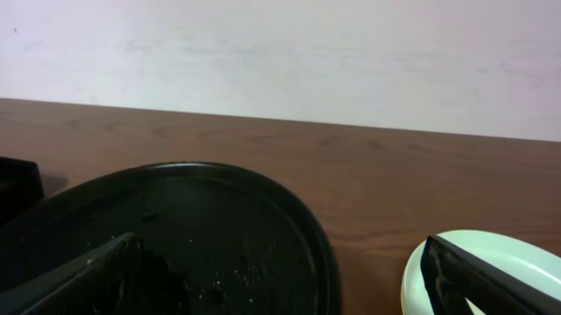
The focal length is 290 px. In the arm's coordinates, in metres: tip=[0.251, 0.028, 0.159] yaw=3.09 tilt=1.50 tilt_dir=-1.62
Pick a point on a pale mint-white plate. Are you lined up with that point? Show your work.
Pale mint-white plate: at (530, 263)
Going straight down, the gripper lands: below the image
Error right in the image ≈ 0.244 m
Error up in the image ≈ 0.129 m
Image right, in the arm's axes = (cos(yaw), sin(yaw)) = (cos(3.09), sin(3.09)) = (-0.999, 0.052)
Image up, in the arm's axes = (-sin(yaw), cos(yaw)) = (-0.052, -0.999)
Move = error right × image right + error up × image up = 0.244 × (-0.999, 0.052) + 0.129 × (-0.052, -0.999) = (-0.250, -0.116) m
Goal = tip + move = (0.251, 0.028) + (-0.250, -0.116) = (0.001, -0.088) m
Length of the move = √((-0.250)² + (-0.116)²) = 0.276 m
Lined up (within 0.02 m)? 0.276 ≥ 0.02, so no
